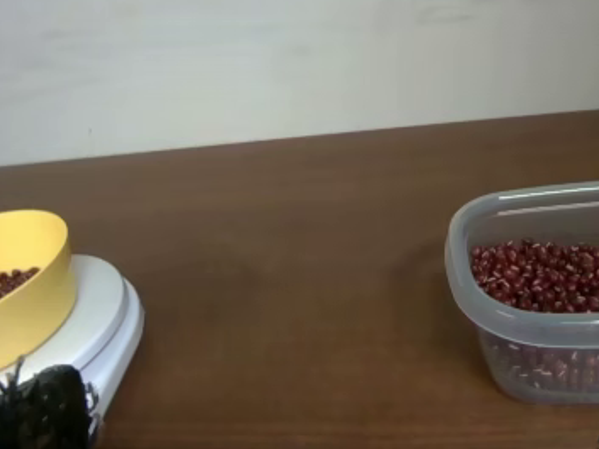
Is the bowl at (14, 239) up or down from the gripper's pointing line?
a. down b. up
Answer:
a
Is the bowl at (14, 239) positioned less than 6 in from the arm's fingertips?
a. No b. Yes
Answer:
a
